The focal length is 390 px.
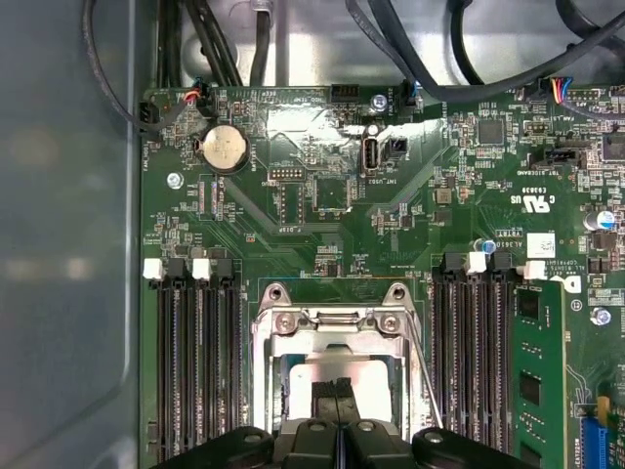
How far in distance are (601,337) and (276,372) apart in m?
0.148

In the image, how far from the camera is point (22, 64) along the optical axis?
109mm

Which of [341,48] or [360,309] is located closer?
[360,309]

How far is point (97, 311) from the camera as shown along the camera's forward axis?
0.147m

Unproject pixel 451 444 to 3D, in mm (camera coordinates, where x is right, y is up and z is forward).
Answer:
(37, -54, 101)

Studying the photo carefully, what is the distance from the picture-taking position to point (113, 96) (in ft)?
0.483

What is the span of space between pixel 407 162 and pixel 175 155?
4.24 inches

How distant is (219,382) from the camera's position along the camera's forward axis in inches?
6.86

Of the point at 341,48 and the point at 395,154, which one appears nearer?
the point at 395,154

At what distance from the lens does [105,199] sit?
154 mm

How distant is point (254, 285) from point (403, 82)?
0.110 meters

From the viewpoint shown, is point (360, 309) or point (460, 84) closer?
point (360, 309)

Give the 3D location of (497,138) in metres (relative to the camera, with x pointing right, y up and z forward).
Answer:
(0.086, 0.046, 0.178)

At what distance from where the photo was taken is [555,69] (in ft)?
0.551

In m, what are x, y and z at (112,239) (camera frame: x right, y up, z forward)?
(-0.082, -0.001, 0.159)

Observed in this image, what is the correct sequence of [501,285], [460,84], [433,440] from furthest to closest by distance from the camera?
[460,84] > [501,285] > [433,440]

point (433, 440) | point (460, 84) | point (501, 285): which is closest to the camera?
point (433, 440)

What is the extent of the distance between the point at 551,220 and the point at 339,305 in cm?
10.5

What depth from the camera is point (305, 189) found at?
7.02 inches

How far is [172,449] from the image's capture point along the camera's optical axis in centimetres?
17.3

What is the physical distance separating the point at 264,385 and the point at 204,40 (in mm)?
167

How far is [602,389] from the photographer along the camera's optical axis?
0.174 meters

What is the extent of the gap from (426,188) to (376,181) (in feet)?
0.076
